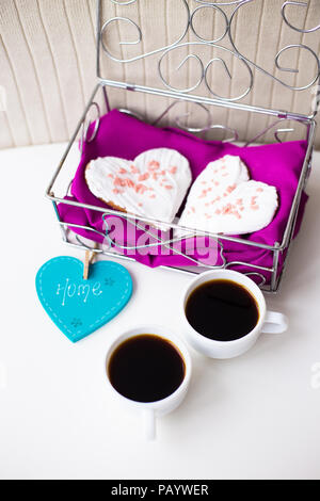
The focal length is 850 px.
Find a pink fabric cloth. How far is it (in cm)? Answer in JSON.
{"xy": [197, 155], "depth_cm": 88.5}
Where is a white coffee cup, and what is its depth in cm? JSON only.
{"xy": [159, 404], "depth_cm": 68.9}
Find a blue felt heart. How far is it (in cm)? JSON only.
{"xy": [82, 294], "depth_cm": 79.4}
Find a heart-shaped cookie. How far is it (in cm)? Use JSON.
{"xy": [142, 182], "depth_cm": 85.9}
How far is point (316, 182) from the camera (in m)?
0.89
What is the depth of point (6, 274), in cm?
82.3
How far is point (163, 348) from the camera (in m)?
0.73
